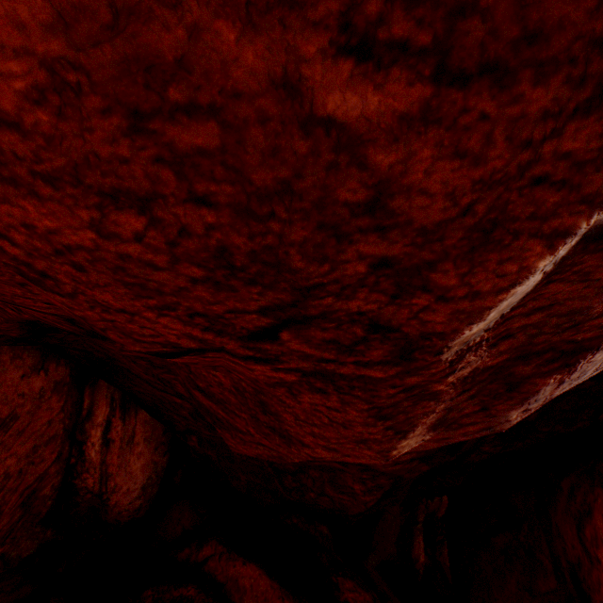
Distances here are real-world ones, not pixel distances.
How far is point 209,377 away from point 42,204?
7.49 feet

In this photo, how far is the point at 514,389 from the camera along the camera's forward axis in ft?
9.95

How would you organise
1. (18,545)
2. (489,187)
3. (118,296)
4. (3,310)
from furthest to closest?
(18,545) > (3,310) > (118,296) > (489,187)

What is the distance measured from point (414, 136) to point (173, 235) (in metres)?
1.13

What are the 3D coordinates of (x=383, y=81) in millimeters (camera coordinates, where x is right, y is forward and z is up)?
(294, 1075, 785)

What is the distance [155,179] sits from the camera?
50.8 inches

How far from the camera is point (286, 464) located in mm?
5707

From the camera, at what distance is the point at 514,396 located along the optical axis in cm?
311

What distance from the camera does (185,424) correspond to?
6.17 m

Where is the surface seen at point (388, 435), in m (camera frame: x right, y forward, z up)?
(0.85, 2.93, -1.31)

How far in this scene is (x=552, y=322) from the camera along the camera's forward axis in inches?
93.3

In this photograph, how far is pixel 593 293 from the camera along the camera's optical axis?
2172 millimetres

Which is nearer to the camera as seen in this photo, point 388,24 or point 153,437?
point 388,24

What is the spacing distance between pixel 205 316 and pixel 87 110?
113 centimetres

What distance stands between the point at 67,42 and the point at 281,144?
0.76 meters

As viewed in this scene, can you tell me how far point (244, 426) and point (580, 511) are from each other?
7302 millimetres

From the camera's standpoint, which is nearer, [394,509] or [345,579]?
[345,579]

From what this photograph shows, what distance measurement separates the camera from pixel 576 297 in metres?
2.18

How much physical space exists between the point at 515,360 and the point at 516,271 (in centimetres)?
146

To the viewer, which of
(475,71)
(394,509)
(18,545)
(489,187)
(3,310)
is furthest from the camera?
(394,509)

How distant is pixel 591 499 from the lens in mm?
5914

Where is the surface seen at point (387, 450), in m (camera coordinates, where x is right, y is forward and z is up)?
(0.89, 3.10, -1.53)

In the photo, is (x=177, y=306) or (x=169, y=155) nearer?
(x=169, y=155)
